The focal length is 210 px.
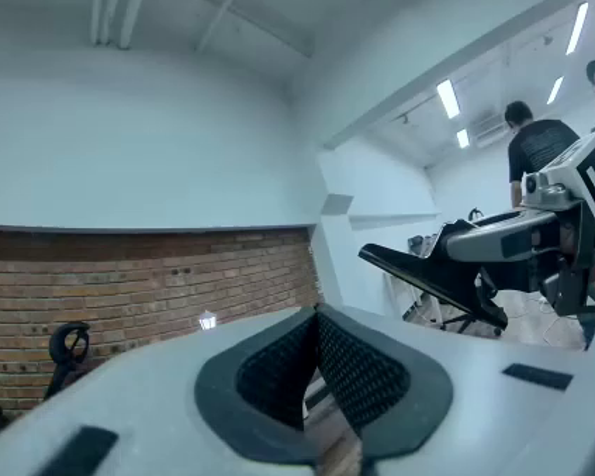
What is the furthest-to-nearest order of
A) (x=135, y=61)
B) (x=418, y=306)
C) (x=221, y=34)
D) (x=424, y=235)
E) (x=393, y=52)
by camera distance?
1. (x=424, y=235)
2. (x=418, y=306)
3. (x=221, y=34)
4. (x=393, y=52)
5. (x=135, y=61)

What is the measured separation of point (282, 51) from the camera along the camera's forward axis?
5.431ft

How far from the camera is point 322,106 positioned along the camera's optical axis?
1773mm

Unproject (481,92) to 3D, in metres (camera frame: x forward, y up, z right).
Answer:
(2.615, 2.616, 3.531)

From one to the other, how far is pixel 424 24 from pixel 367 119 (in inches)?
36.22

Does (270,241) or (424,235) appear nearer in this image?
(270,241)

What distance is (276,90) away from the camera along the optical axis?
78.47 inches

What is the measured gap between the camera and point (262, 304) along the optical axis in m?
1.476

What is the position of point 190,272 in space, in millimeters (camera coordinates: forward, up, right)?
(1220, -220, -637)

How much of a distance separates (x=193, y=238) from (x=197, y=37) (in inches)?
70.36

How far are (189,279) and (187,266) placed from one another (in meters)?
0.075

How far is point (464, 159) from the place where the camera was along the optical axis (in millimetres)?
4465

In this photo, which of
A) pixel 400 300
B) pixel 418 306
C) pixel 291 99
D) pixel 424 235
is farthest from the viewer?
pixel 424 235

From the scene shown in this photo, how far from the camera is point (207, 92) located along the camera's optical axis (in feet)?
4.578

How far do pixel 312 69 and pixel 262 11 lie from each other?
0.774 meters

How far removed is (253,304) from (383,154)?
3.394m

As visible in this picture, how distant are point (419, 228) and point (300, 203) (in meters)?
3.495

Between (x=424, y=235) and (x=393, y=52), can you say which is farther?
(x=424, y=235)

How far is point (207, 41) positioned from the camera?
1308 mm

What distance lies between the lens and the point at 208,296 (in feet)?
4.121

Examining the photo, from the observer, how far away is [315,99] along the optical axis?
1819mm

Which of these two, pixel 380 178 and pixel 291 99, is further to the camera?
pixel 380 178

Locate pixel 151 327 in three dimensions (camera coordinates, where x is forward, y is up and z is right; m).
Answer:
(1.004, -0.500, -0.772)
